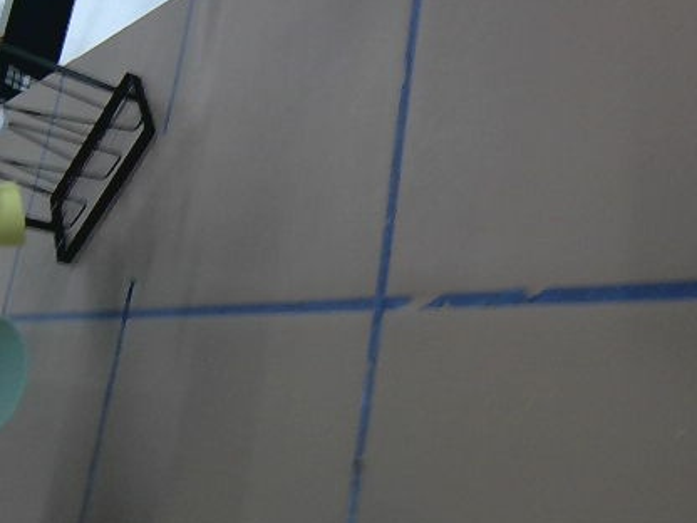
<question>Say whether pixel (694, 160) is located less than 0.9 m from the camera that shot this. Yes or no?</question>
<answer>Yes.</answer>
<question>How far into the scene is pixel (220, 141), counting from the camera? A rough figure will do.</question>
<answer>0.78 m.</answer>
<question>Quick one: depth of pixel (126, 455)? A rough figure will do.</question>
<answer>0.77 m.</answer>
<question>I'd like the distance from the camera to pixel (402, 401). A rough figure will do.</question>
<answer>0.50 m.</answer>
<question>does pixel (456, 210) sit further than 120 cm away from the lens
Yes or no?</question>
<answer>No.</answer>
